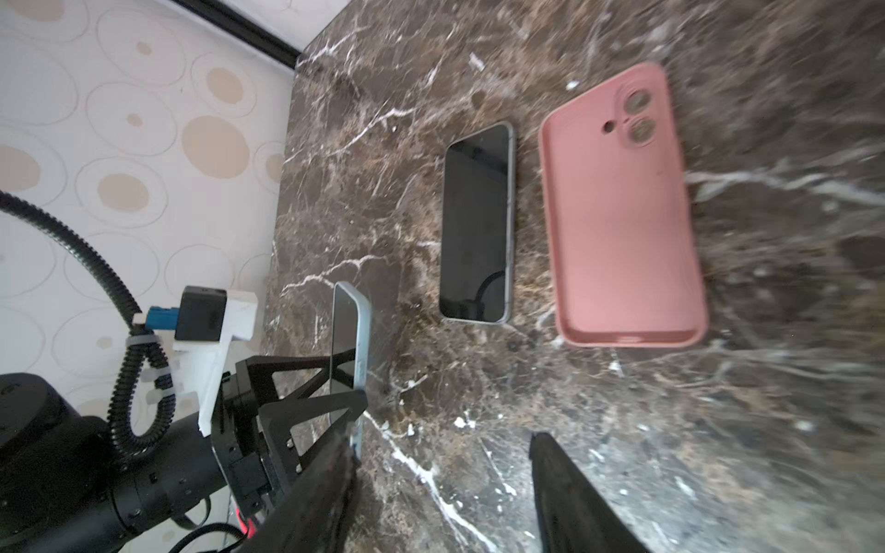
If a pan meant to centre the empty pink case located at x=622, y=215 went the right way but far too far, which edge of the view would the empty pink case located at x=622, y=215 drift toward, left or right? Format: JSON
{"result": "left"}
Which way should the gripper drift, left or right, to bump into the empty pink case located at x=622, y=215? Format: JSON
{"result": "right"}
